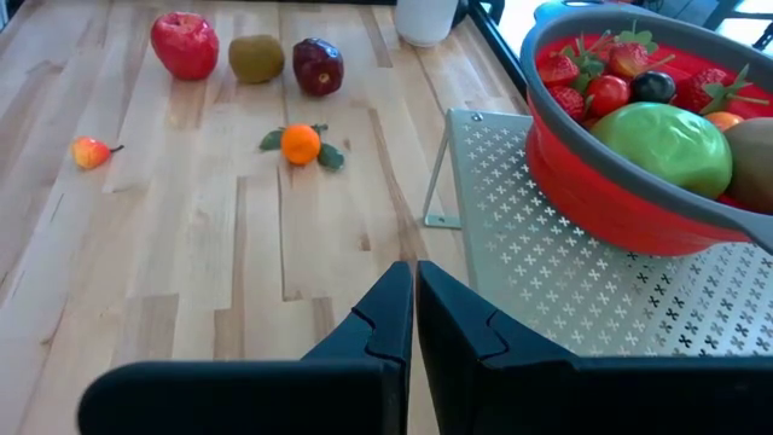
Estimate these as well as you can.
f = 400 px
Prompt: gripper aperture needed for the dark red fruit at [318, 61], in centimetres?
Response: Just about 6 centimetres.

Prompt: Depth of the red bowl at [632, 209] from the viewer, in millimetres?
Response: Roughly 198 millimetres from the viewpoint.

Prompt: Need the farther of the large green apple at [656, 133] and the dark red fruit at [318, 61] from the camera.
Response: My answer is the dark red fruit.

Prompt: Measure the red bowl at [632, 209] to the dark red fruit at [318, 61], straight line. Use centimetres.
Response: Close to 40 centimetres.

